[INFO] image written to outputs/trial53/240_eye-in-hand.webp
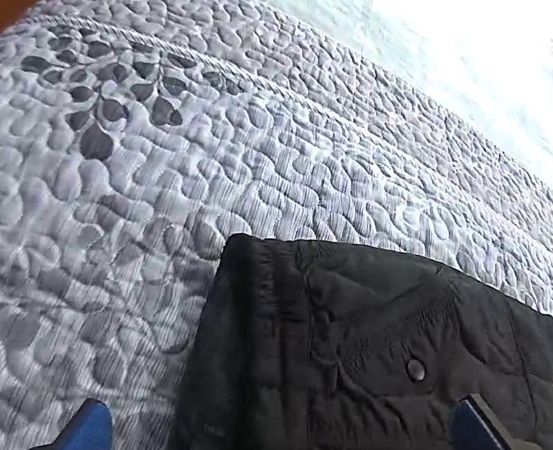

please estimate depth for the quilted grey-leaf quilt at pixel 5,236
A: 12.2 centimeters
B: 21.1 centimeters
B
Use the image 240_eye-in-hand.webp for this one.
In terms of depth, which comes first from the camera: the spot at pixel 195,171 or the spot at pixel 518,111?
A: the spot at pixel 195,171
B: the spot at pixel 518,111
A
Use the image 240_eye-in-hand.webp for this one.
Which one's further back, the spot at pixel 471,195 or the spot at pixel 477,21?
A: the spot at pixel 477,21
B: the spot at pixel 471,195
A
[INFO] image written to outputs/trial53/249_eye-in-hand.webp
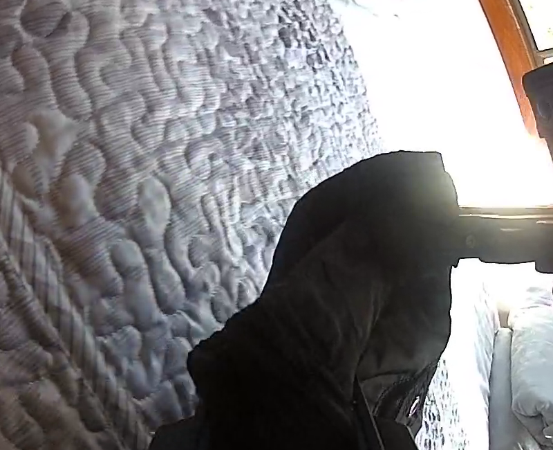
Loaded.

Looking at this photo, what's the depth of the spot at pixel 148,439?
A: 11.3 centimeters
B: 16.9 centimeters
B
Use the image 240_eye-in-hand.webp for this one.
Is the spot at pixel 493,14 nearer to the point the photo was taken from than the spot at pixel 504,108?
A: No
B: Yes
A
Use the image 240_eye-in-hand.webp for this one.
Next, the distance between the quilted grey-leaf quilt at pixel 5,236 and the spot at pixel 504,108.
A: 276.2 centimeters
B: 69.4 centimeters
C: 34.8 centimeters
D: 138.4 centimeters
B
